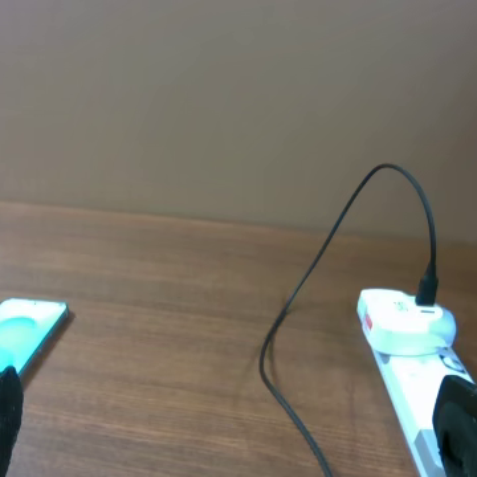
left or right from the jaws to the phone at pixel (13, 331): left
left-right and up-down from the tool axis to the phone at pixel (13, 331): left by 19.4 cm, then down by 16.4 cm
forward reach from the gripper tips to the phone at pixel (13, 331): 24.0 cm
